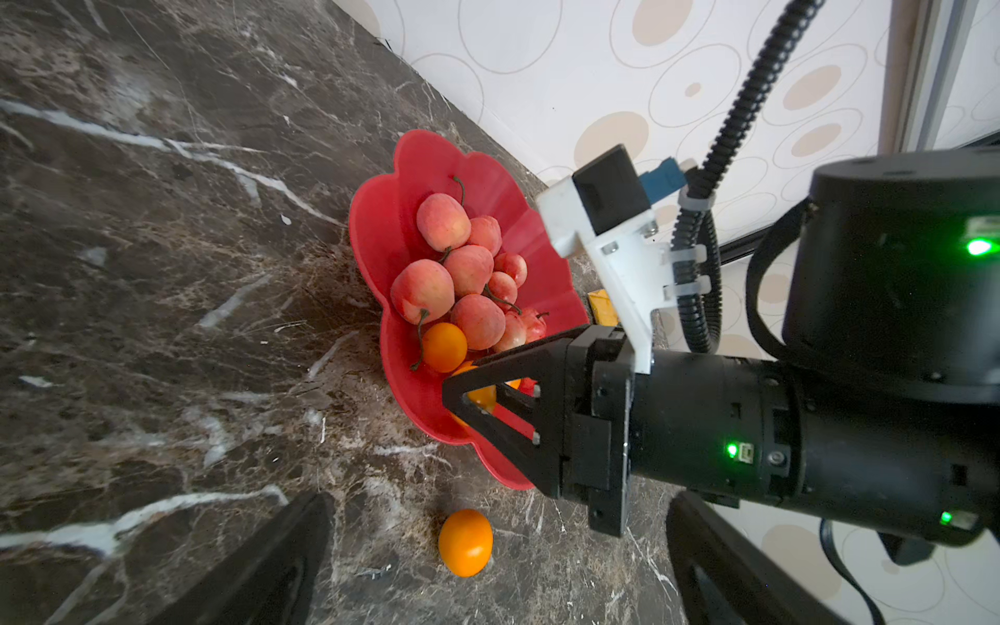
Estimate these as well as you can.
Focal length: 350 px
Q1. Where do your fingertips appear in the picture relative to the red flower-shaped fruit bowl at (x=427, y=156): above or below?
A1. below

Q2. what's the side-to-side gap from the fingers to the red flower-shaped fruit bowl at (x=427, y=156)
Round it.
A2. left 2 inches

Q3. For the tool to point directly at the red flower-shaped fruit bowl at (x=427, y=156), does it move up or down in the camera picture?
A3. up

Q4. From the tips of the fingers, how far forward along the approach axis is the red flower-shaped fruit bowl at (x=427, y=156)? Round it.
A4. 9 inches

